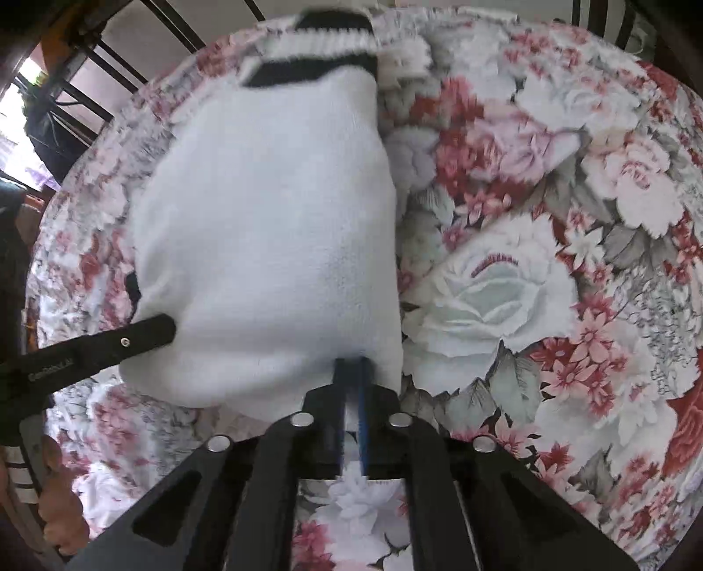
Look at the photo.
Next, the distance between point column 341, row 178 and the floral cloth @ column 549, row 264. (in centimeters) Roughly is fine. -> 11
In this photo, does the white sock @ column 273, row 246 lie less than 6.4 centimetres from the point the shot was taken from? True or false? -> False
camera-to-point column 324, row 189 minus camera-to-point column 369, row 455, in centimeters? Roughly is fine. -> 4
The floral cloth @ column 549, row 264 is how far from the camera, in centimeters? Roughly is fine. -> 11
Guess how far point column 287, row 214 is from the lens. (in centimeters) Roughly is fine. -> 11
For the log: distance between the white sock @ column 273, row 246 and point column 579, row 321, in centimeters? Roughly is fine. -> 15
